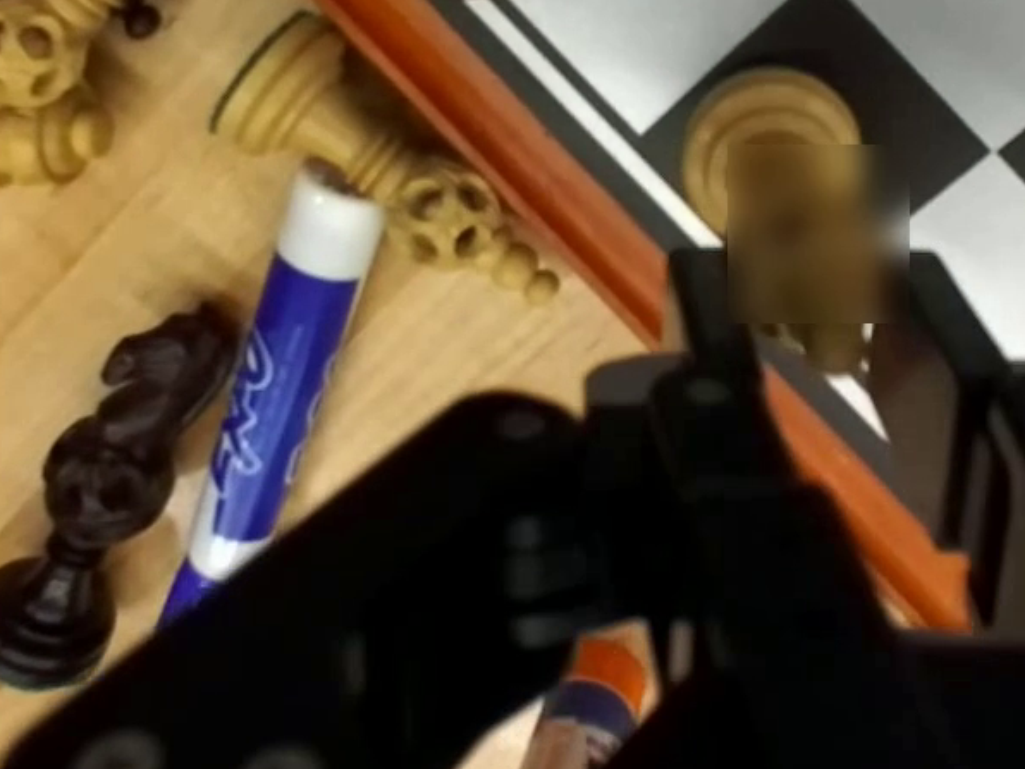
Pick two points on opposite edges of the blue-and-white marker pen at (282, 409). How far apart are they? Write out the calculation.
Physical size ≈ 1.7 cm
Endpoints: (231, 394), (315, 419)
Size in pixels = √((315 − 231)² + (419 − 394)²) = 88 px
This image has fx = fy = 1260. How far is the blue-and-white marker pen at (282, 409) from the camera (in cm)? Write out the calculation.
Depth = focal length × physical size / size in pixels = 1260 × 1.7 / 88 = 24.3 cm
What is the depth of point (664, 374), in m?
0.134
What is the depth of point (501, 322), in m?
0.247
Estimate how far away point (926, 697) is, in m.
0.078
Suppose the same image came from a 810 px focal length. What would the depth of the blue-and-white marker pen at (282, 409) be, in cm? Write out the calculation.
Depth = focal length × physical size / size in pixels = 810 × 1.7 / 88 = 15.6 cm
